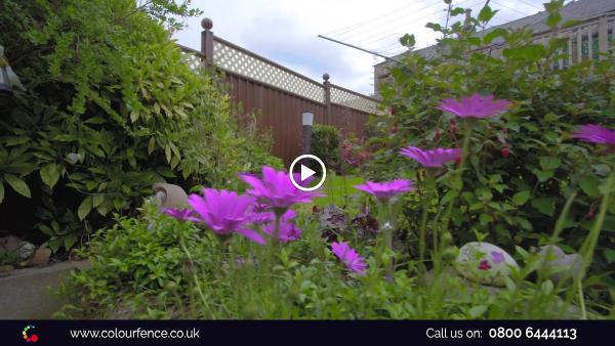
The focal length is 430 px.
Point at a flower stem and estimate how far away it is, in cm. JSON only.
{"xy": [195, 274], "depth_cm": 90.6}
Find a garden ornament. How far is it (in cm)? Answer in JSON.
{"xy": [485, 263], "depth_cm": 99.6}
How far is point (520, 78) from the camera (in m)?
1.292
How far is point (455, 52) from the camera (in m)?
1.380
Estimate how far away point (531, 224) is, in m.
1.280
